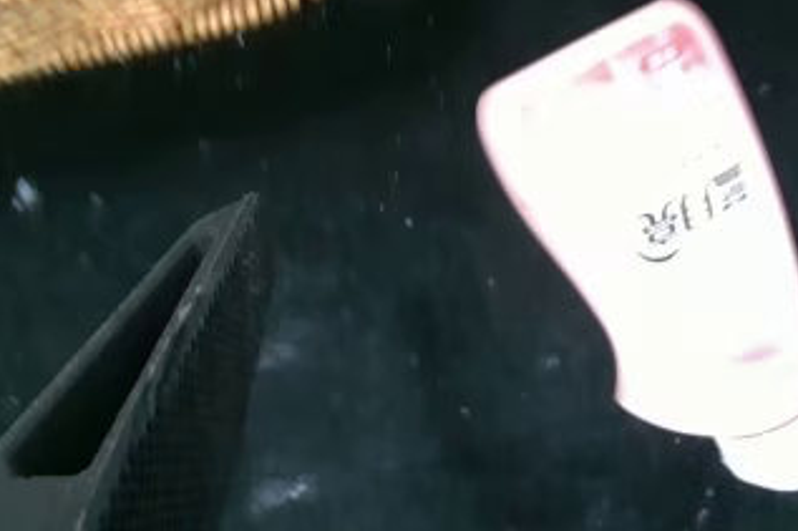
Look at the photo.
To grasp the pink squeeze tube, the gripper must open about 5 centimeters.
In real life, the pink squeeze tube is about 10 centimeters long.
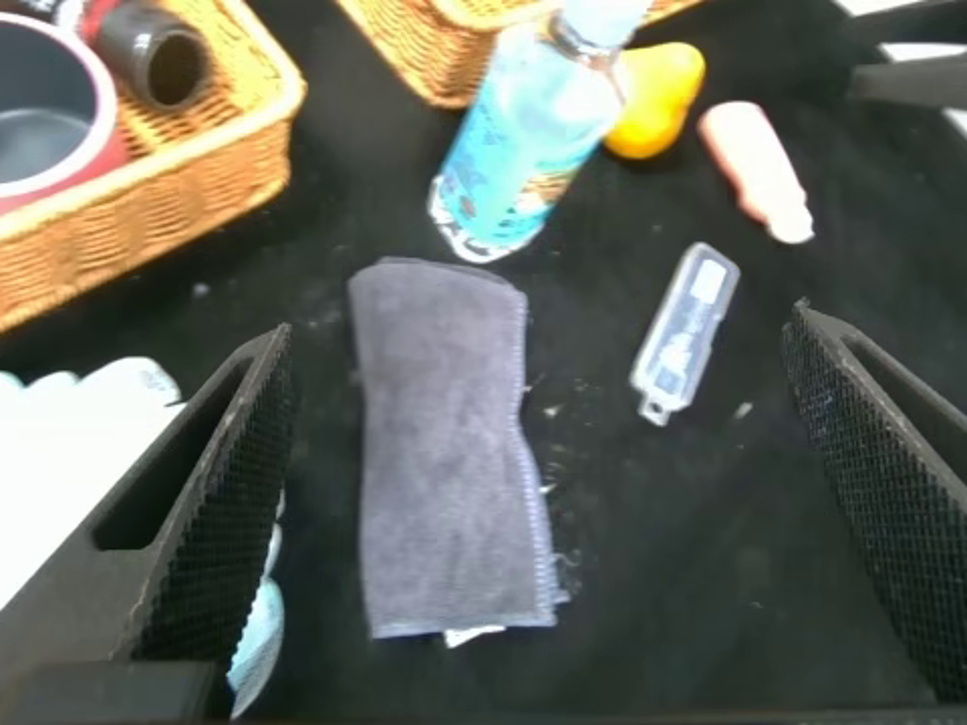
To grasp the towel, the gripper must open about 8 centimeters.
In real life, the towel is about 18 centimeters long.
